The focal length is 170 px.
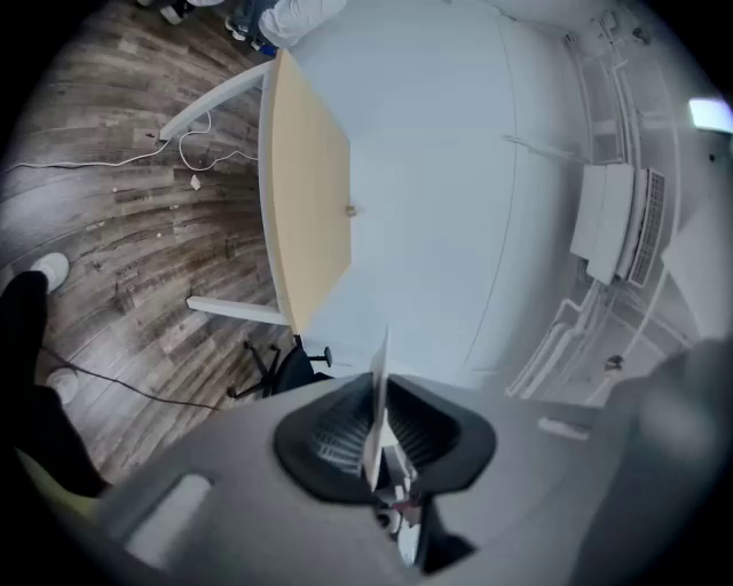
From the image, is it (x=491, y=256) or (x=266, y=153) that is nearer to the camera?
(x=266, y=153)

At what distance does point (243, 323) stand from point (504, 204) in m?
2.387

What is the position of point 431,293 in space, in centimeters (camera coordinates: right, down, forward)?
(56.1, 2.8, 158.9)

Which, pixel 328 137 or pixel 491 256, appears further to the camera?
pixel 491 256

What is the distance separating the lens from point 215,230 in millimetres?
844

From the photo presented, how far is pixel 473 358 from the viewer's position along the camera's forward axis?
1.928 m

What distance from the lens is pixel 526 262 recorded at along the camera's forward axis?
1.389 metres

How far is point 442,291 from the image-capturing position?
157.0cm

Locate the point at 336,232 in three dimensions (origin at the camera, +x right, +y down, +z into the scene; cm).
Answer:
(-22.4, -36.1, 103.4)

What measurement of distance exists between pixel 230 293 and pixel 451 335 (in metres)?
2.087

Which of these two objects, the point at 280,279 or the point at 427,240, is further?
the point at 427,240

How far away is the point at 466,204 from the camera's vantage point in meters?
1.237

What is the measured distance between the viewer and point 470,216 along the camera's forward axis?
127.6 centimetres

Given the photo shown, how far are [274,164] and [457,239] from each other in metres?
1.408

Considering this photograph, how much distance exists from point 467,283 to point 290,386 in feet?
5.681

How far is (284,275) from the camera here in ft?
1.718

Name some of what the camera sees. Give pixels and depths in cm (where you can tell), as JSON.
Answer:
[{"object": "table", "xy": [310, 196], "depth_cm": 64.9}, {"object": "plate", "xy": [377, 418]}]

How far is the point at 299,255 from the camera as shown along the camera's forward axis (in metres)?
0.612
